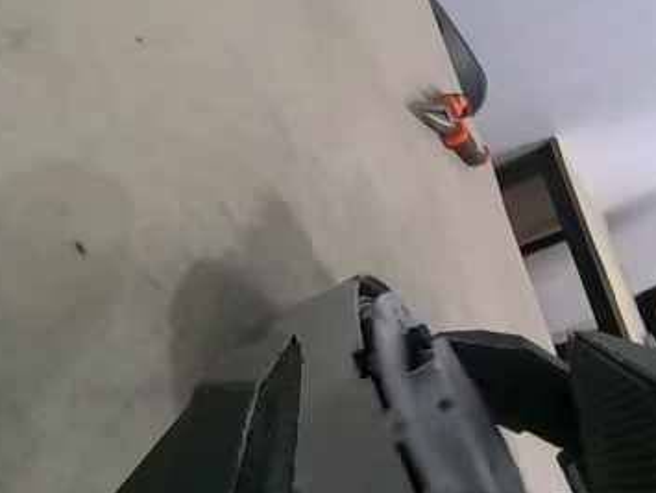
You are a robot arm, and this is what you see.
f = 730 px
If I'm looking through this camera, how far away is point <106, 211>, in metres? 0.15 metres
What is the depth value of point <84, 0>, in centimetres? 17 centimetres
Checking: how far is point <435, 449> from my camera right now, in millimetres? 154 millimetres
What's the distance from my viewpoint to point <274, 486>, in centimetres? 9 centimetres
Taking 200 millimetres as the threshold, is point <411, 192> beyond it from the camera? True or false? true
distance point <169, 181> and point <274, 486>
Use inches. 4 inches
